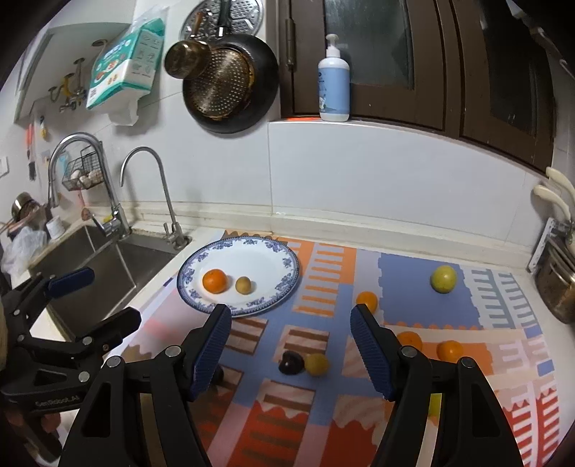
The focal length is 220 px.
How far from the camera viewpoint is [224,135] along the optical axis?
41.9cm

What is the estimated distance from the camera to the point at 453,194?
350mm

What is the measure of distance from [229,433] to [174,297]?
0.795 ft

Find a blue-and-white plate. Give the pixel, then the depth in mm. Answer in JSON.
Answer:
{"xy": [283, 284], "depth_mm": 346}

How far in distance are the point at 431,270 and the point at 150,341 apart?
0.501 meters

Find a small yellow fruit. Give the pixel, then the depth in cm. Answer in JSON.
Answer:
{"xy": [316, 365], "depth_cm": 21.6}

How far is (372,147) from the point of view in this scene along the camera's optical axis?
35.9 cm

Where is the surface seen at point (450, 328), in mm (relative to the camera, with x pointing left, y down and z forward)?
(-244, 124, 256)

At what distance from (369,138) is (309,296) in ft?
0.971

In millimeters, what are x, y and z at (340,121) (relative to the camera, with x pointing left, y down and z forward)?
(-95, -239, 365)

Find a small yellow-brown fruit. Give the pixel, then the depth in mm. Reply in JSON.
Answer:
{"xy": [242, 285], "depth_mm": 334}

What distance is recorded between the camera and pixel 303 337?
27.2 centimetres

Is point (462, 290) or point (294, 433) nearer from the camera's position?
point (294, 433)

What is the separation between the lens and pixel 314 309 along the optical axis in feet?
1.032

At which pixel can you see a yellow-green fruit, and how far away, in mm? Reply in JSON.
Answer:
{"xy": [443, 278], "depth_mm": 306}

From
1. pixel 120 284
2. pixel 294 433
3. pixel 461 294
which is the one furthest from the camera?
pixel 120 284

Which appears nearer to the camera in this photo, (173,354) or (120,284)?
(173,354)

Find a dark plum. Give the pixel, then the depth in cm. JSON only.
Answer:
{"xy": [291, 362], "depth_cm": 22.0}

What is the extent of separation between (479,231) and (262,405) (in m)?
0.529

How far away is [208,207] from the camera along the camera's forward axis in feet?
1.740

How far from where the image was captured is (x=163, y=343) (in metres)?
0.253

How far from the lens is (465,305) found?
28.8cm
